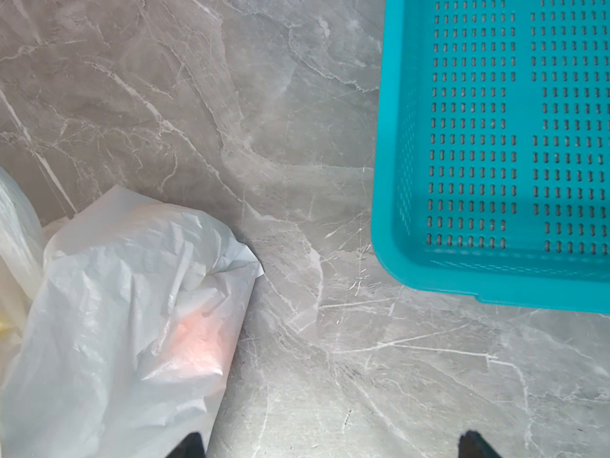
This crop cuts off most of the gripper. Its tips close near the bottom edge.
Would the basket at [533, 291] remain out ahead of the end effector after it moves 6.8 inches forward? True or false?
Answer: false
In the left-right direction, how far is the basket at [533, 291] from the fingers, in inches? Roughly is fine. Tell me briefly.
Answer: Probably 4 inches right.
